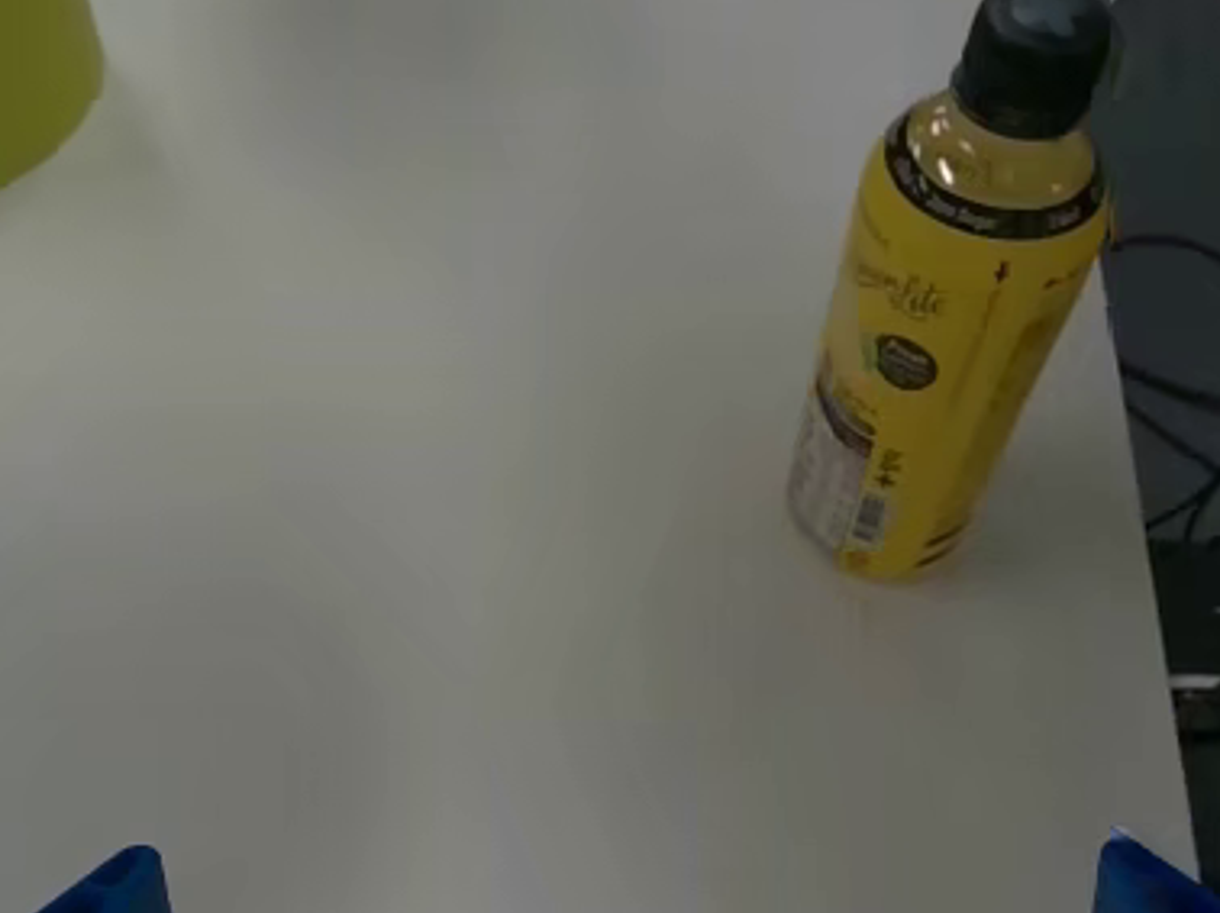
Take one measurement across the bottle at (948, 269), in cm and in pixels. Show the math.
Actual span: about 6.0 cm
Edges: (853, 225), (1063, 323)
Span in pixels = sqrt((1063 - 853)^2 + (323 - 225)^2) = 232 px
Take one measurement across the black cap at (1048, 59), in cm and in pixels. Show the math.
Actual span: about 3.0 cm
Edges: (968, 33), (1100, 77)
Span in pixels = sqrt((1100 - 968)^2 + (77 - 33)^2) = 139 px
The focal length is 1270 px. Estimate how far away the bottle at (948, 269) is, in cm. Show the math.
Depth = focal length * actual span / span in pixels = 1270 * 6.0 / 232 = 32.8 cm
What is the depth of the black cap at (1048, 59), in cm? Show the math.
Depth = focal length * actual span / span in pixels = 1270 * 3.0 / 139 = 27.4 cm
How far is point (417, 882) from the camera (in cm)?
38.0
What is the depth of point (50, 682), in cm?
41.0
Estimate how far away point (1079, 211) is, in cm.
30.4
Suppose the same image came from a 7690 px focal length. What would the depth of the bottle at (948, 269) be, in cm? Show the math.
Depth = focal length * actual span / span in pixels = 7690 * 6.0 / 232 = 198.9 cm
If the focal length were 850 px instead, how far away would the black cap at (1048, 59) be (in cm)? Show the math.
Depth = focal length * actual span / span in pixels = 850 * 3.0 / 139 = 18.3 cm
